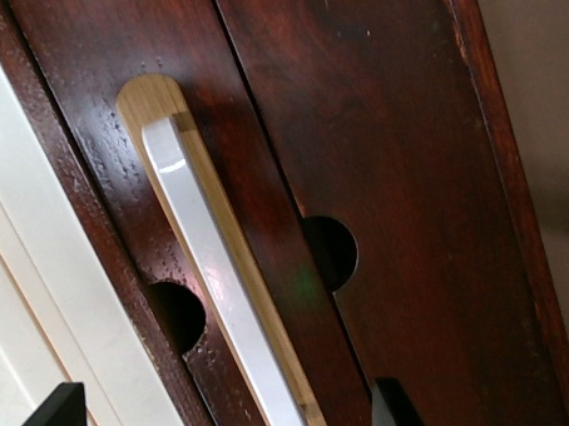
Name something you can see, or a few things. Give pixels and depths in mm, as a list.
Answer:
- handle (219,275): 203 mm

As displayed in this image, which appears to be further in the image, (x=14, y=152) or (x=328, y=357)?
(x=328, y=357)

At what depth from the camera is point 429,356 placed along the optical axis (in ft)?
0.87

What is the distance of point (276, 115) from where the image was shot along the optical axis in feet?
0.74

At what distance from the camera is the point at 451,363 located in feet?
0.88

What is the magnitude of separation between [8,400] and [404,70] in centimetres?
25.4

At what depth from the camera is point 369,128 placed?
234 mm

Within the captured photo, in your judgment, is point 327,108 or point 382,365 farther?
point 382,365

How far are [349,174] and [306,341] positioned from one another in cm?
8.9

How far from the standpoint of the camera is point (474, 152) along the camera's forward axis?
244mm

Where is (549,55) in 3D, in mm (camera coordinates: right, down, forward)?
(106, -63, 198)

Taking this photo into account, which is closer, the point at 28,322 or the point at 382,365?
the point at 28,322

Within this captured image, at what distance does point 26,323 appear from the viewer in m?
0.23

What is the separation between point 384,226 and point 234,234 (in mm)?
75

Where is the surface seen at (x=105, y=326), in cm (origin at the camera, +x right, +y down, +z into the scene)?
(-8.8, 5.6, 23.6)

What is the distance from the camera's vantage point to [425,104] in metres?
0.23

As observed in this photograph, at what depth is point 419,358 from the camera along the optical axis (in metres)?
0.26

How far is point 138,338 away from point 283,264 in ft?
0.27
